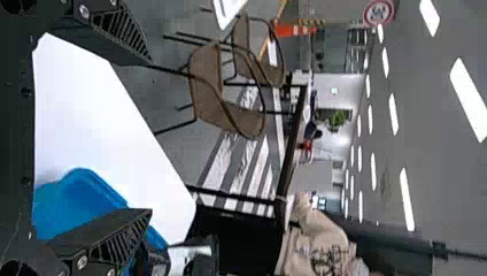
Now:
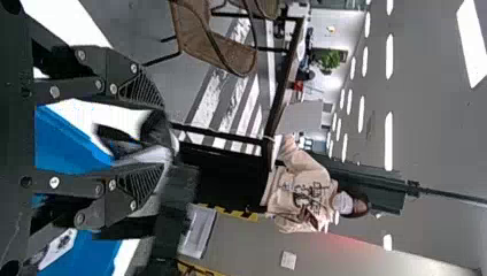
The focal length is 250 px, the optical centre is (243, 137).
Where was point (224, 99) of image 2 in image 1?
[235, 160]
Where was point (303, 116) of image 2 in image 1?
[314, 177]
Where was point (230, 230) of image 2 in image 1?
out of view
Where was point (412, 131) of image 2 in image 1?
[430, 187]
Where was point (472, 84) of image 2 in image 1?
[479, 139]
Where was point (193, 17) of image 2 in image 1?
[208, 89]
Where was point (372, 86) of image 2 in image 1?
[381, 142]
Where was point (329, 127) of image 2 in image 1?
[341, 185]
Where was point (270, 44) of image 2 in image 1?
[277, 107]
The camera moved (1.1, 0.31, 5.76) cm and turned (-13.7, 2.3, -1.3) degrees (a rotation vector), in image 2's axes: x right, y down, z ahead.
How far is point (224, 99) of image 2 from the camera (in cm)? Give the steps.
In image 1: (235, 160)
Lens distortion: small
Corrected for the turn = (235, 160) rotated by (13.7, -2.3, 1.3) degrees = (225, 100)
Disparity in x = 225 - 224 = 1 px, too small to triangulate
Estimated depth: about 332.7 cm
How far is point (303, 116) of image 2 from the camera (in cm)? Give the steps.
In image 1: (314, 177)
Lens distortion: small
Corrected for the turn = (314, 177) rotated by (13.7, -2.3, 1.3) degrees = (302, 118)
Disparity in y = 118 - 116 = 2 px, too small to triangulate
Estimated depth: about 143.0 cm
